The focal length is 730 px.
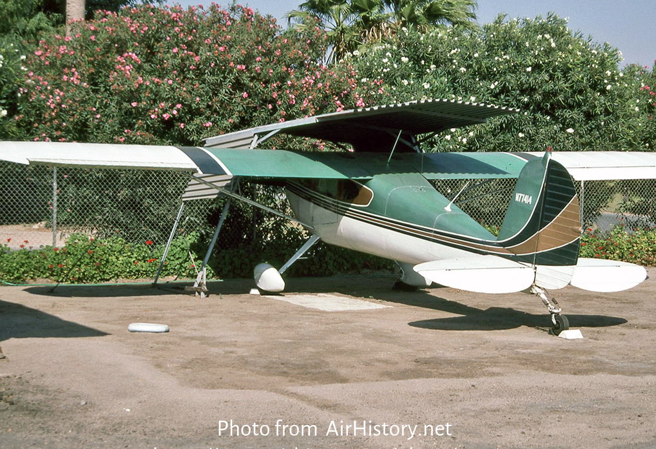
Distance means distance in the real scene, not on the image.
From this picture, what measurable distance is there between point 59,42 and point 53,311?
926cm

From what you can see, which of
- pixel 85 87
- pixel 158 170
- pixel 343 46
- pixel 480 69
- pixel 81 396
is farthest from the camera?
pixel 343 46

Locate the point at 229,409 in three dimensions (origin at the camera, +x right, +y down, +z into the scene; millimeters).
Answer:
(-785, 1482, 5861)

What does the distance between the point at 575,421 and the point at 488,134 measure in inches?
550

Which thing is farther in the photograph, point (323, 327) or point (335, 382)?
point (323, 327)

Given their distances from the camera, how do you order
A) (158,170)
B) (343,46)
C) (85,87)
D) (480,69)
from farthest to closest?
(343,46) > (480,69) > (85,87) > (158,170)

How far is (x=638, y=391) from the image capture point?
6652 millimetres

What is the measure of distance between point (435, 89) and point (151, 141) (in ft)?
24.9

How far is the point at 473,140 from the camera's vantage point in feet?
62.5

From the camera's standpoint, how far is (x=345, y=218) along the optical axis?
12701 millimetres

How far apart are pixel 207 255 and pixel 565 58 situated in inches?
457

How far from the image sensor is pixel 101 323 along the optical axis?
983 centimetres

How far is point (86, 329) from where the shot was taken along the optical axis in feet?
30.5

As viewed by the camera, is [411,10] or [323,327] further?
[411,10]

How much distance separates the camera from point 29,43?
1082 inches

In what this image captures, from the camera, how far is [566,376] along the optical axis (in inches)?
283

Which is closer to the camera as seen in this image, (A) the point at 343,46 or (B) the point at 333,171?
(B) the point at 333,171

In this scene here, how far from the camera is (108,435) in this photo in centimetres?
518

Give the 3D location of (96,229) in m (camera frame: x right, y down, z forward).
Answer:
(-4.97, 0.11, 15.77)

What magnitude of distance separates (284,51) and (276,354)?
967 cm

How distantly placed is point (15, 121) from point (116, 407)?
1657cm

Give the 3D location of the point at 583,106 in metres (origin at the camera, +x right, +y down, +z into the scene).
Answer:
(6.77, -3.12, 19.36)

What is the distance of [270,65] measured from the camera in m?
15.9
